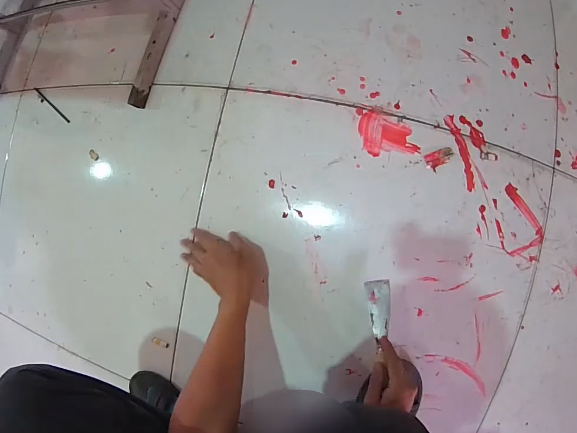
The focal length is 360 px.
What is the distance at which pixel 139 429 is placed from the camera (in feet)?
1.044

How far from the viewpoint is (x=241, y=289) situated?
50.1 centimetres

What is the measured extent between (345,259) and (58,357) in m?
0.709

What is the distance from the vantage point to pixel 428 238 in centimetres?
55.9

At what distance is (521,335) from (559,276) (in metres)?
0.130

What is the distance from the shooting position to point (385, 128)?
578mm

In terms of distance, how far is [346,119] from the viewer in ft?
1.944

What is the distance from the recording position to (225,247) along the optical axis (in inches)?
21.50

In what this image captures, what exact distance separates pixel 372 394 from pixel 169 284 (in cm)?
40.7

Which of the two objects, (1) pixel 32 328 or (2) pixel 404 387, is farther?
(1) pixel 32 328

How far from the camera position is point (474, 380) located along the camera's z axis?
1.755 feet

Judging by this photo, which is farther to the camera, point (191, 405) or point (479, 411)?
point (479, 411)

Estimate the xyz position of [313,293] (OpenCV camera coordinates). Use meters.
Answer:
(0.042, 0.126, 0.590)

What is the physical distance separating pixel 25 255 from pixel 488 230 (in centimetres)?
100.7

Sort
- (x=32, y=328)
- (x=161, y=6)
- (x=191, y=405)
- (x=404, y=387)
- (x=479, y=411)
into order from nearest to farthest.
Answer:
(x=191, y=405) < (x=404, y=387) < (x=479, y=411) < (x=161, y=6) < (x=32, y=328)

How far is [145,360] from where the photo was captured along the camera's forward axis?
64.2 cm

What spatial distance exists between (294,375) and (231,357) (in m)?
0.200

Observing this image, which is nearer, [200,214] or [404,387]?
[404,387]

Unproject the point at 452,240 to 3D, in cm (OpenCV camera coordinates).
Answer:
(27.0, 3.3, 55.3)

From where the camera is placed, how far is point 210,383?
0.392 m

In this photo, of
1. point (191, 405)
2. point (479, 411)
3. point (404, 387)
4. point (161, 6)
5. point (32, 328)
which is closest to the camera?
point (191, 405)

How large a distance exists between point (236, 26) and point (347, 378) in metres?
0.680

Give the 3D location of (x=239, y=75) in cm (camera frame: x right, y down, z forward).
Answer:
(-8.6, -26.2, 63.1)
